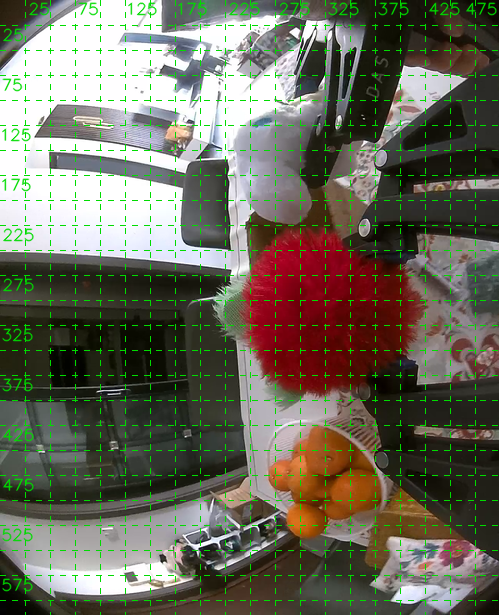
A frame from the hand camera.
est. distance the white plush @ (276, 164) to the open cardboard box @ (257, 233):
24.7cm
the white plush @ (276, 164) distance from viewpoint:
10.6cm
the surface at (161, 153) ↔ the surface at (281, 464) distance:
302.7cm
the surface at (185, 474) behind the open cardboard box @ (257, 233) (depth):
92.4cm
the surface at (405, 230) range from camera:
6.6cm
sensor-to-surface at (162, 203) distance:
135.5cm
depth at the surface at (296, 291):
8.2cm
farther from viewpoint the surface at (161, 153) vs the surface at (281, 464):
the surface at (161, 153)
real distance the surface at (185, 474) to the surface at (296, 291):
172.2cm
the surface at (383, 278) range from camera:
7.6cm
